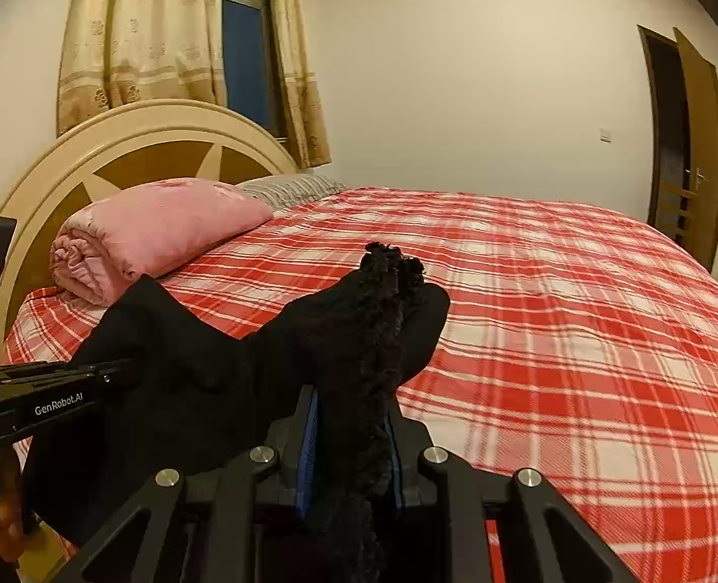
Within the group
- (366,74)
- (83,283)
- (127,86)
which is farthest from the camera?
(366,74)

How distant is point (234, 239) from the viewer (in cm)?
81.6

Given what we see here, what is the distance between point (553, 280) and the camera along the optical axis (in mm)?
488

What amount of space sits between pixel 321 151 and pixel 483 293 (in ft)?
5.417

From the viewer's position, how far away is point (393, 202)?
115.5 cm

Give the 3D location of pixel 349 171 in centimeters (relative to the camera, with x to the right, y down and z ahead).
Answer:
(-5.8, -79.6, 198.1)

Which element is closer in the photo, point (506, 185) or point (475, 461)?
point (475, 461)

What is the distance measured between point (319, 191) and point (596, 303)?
1150mm

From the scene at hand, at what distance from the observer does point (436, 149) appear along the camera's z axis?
6.092 ft

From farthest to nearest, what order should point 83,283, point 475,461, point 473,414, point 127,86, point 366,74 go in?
point 366,74 > point 127,86 > point 83,283 > point 473,414 > point 475,461

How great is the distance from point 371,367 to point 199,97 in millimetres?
1569

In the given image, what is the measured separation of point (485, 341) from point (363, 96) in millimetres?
1965

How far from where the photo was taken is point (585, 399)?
0.251 metres

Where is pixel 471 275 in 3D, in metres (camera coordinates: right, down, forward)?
(0.204, -0.031, 0.545)

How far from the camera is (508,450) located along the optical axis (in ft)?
0.727

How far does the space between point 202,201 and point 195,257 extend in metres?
0.146

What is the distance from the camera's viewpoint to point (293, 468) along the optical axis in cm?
7.3

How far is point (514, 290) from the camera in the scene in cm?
47.8

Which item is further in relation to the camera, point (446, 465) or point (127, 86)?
point (127, 86)

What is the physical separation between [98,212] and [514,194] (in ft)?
7.077

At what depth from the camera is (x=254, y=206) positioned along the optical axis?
2.939ft

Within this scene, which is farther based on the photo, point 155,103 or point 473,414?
point 155,103

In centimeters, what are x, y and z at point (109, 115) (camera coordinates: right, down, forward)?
(-85.9, -64.9, 70.7)
